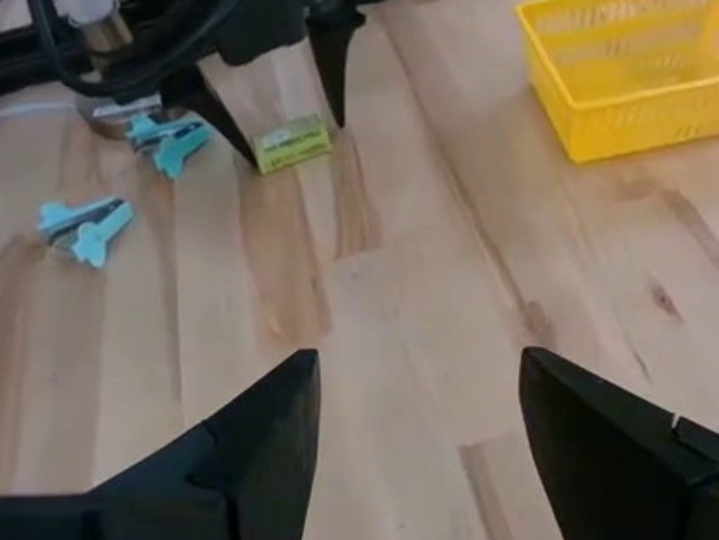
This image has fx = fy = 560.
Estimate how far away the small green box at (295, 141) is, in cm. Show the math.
Physical size ≈ 5.0 cm
Endpoints: (258, 155), (326, 130)
Size in the image = √((326 − 258)² + (155 − 130)²) = 72 px
Distance = focal length × physical size / size in the image = 560 × 5.0 / 72 = 38.9 cm
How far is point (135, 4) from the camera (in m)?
0.475
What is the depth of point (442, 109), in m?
0.402
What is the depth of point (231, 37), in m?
0.279
